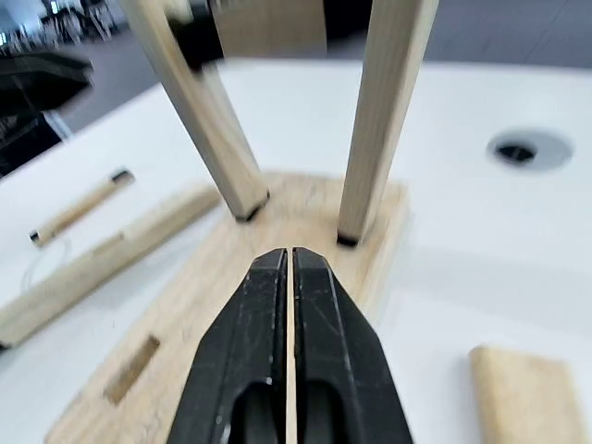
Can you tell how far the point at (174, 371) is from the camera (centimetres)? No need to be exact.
I'd say 16 cm.

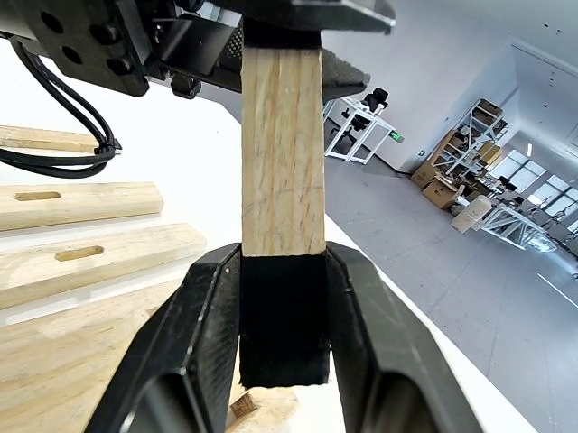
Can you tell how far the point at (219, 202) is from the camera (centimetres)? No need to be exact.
I'd say 40 cm.

